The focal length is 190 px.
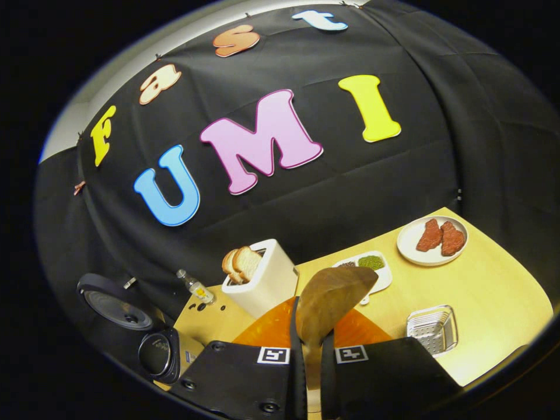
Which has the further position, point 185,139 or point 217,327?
point 185,139

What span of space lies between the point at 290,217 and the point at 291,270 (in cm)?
22.1

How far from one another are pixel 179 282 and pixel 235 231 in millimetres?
481

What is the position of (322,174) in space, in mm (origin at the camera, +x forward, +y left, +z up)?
(616, -141, 137)

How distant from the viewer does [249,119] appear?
0.56 m

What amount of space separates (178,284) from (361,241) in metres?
0.92

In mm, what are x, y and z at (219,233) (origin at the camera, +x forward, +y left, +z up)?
(693, 237, -100)

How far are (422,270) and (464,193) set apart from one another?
60.4 cm

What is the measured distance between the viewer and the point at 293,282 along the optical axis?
19.65 inches

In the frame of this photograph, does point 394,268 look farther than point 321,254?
No

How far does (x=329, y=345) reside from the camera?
6.7 cm

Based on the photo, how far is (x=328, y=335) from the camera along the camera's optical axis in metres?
0.08

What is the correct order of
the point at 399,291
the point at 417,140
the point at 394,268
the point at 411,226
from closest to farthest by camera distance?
the point at 399,291, the point at 394,268, the point at 411,226, the point at 417,140

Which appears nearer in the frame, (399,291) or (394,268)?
(399,291)

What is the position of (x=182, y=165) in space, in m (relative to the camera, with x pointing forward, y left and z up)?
(0.602, 0.360, 0.180)

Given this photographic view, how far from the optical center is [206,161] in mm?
604

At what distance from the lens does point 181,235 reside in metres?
0.70

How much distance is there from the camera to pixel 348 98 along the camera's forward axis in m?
0.53

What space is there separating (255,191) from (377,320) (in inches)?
22.11

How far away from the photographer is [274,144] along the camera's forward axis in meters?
0.59

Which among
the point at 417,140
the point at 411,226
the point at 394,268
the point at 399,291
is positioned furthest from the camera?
the point at 417,140

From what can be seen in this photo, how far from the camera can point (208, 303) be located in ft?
2.01

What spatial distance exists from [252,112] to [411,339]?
68.7 centimetres
